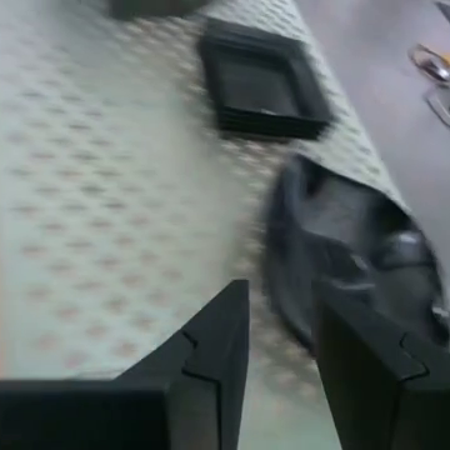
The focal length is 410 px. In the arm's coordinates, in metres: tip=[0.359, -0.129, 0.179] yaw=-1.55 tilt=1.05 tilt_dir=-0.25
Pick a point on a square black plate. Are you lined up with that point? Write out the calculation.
Square black plate: at (264, 91)
Going straight down, the gripper lands at: (210, 355)
Offset right in the image ≈ 0.012 m
Offset up in the image ≈ 0.128 m
Image right, in the arm's axes = (cos(yaw), sin(yaw)) = (cos(-1.55), sin(-1.55)) = (0.021, -1.000)
Image up, in the arm's axes = (-sin(yaw), cos(yaw)) = (1.000, 0.021)
Move = offset right × image right + offset up × image up = 0.012 × (0.021, -1.000) + 0.128 × (1.000, 0.021) = (0.128, -0.009) m
Goal = tip + move = (0.359, -0.129) + (0.128, -0.009) = (0.487, -0.138) m
Length of the move = √(0.128² + (-0.009)²) = 0.128 m
Lined up (within 0.02 m)? 0.128 ≥ 0.02, so no
